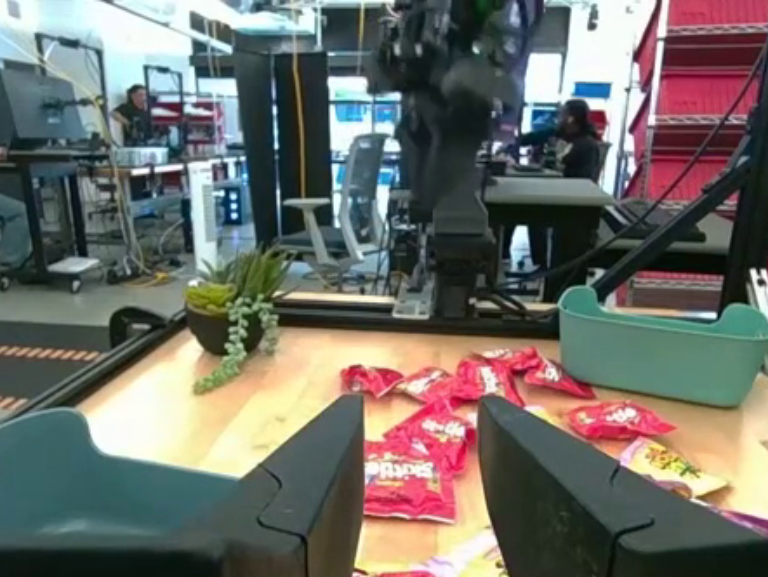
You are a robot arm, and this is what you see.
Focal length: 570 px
Which would a vertical shutter slit moving right-to-left across the frame expose last, the candy at (614, 419) or the red packet at (409, 480)? the red packet
If the red packet at (409, 480) is tapped gently on its left side as the camera sees it, so it shifts a bit, are the candy at (614, 419) and the red packet at (409, 480) closer together or further apart afterwards? closer together
